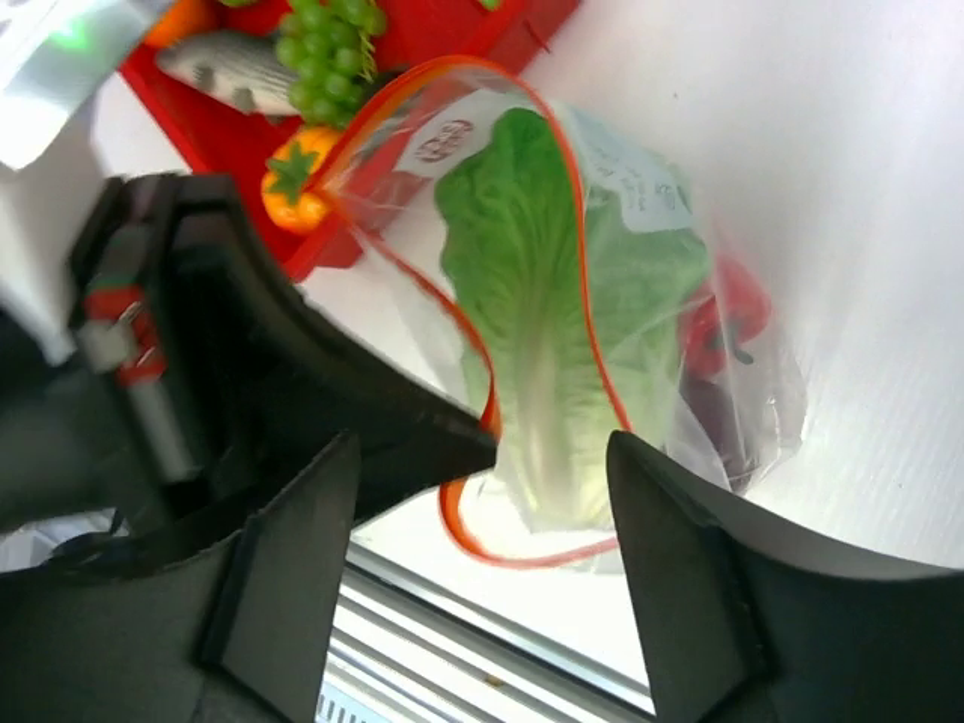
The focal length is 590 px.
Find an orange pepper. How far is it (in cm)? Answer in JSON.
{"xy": [295, 210], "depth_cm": 40.5}
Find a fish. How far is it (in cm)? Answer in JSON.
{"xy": [232, 67], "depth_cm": 45.7}
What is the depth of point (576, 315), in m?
0.228
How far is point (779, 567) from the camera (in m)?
0.067
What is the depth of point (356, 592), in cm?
48.1
